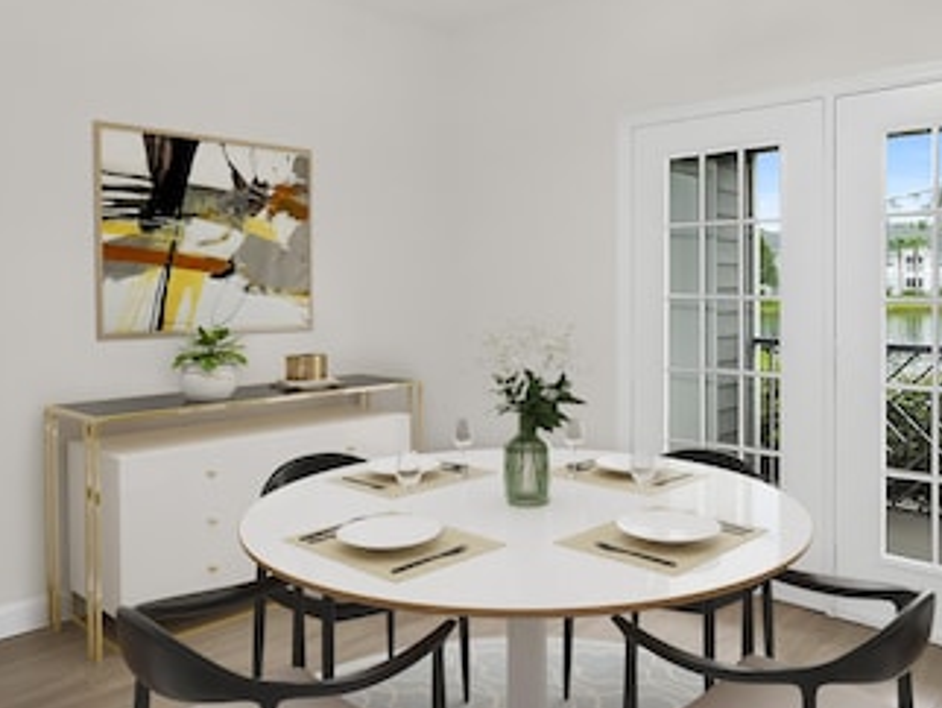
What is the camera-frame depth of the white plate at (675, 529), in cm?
191.3
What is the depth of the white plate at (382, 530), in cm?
187.5
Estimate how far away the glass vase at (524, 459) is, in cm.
215.8
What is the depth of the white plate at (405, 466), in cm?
243.8
